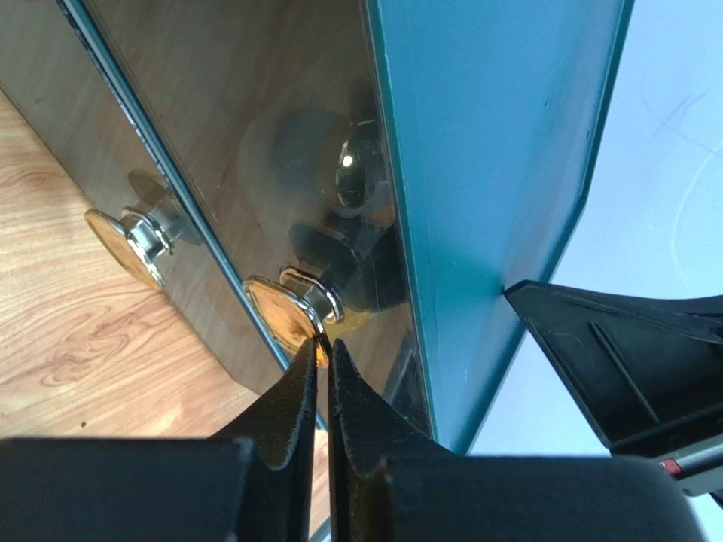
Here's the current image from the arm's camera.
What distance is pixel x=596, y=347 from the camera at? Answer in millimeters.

222

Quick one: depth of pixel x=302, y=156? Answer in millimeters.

102

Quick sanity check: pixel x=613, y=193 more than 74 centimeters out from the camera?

No.

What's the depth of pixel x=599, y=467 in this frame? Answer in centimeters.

3.4

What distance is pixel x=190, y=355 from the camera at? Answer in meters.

0.293

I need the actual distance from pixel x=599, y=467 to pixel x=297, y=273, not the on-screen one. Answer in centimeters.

10.5

